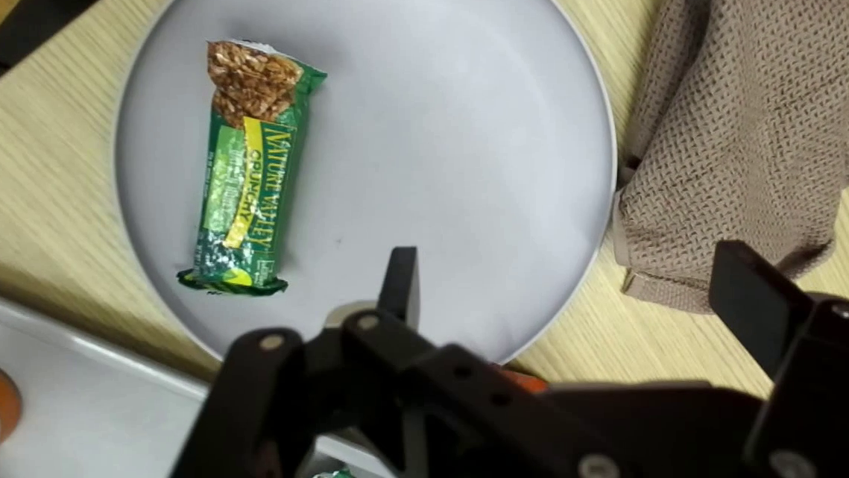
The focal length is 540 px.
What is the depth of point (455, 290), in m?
0.327
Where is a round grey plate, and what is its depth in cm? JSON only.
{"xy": [429, 136], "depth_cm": 30.3}
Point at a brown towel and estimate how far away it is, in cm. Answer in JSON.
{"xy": [748, 120], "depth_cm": 28.1}
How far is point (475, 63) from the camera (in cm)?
29.8
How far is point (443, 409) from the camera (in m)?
0.087
